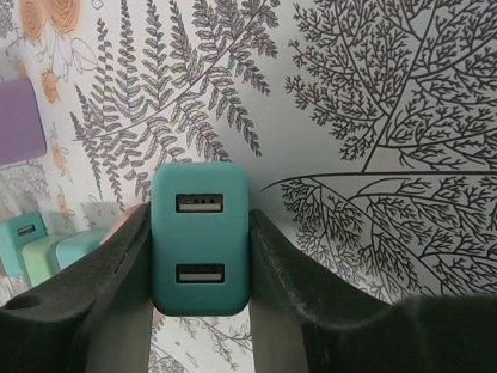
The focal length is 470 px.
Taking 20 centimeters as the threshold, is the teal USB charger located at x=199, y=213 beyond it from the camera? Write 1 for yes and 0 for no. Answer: 0
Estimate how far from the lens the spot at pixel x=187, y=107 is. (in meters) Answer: 0.173 meters.
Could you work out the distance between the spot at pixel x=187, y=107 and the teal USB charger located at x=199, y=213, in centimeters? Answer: 6.4 centimeters.
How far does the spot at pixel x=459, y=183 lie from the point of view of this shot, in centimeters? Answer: 11.2 centimeters.
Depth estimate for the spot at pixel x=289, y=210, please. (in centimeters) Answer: 15.2 centimeters.
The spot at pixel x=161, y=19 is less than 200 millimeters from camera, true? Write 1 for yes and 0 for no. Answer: 1
